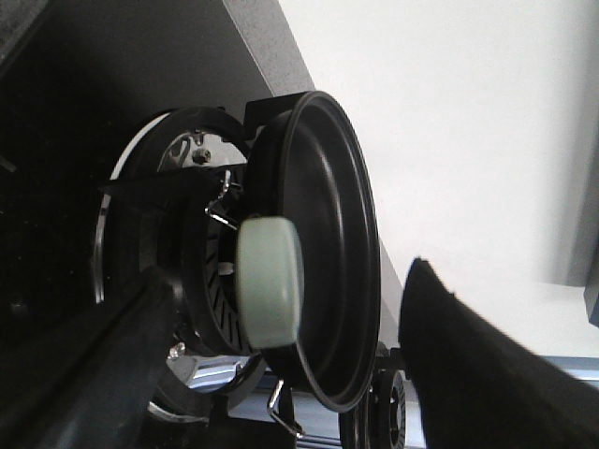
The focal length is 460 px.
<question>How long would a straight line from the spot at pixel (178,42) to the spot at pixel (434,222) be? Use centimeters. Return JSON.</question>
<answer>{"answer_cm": 51.6}</answer>
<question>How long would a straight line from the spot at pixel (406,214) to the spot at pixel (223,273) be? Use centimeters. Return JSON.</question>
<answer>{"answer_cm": 49.5}</answer>
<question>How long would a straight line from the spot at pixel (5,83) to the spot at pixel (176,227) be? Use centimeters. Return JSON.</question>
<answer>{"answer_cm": 9.1}</answer>
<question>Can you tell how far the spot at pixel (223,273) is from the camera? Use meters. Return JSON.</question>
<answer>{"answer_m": 0.235}</answer>
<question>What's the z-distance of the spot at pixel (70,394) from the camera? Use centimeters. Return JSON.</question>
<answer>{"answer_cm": 6.8}</answer>
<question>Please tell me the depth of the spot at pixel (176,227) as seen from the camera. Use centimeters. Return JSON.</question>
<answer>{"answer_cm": 22.4}</answer>
